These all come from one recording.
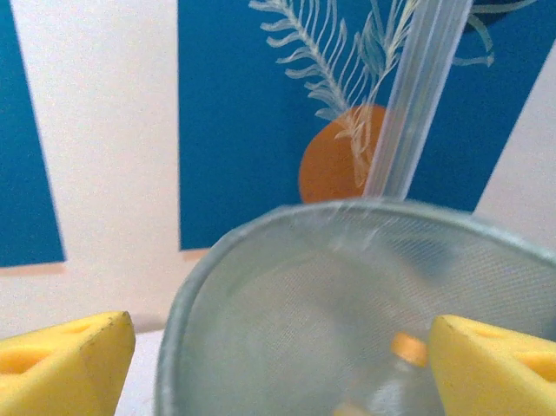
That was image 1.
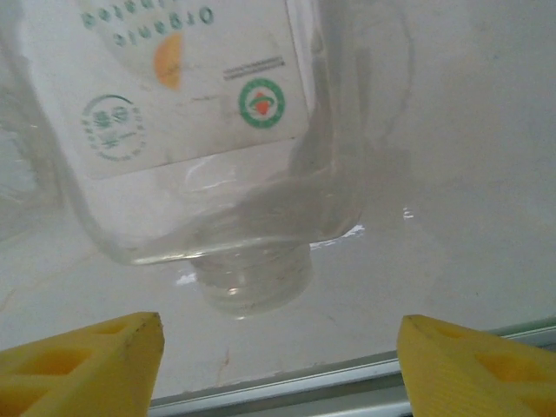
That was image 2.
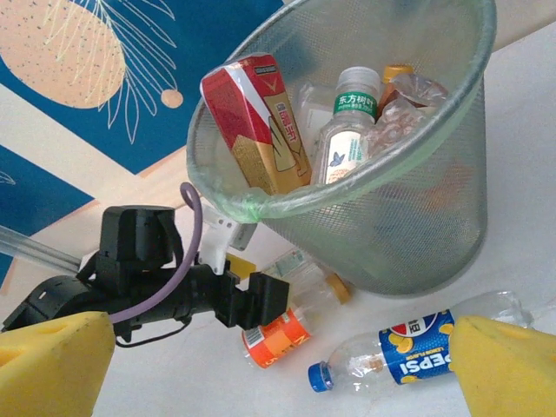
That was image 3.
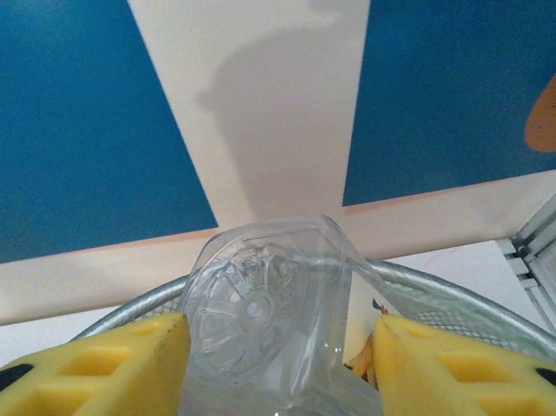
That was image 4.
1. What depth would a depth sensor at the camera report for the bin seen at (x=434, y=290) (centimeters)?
13.5
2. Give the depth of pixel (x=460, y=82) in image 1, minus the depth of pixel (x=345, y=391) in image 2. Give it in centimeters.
20.1
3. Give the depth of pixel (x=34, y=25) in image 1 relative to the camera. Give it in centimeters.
27.1
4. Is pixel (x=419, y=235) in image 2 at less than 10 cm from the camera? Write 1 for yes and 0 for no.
0
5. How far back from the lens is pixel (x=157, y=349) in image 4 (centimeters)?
7.3
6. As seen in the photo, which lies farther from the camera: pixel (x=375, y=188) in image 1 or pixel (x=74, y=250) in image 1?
pixel (x=375, y=188) in image 1
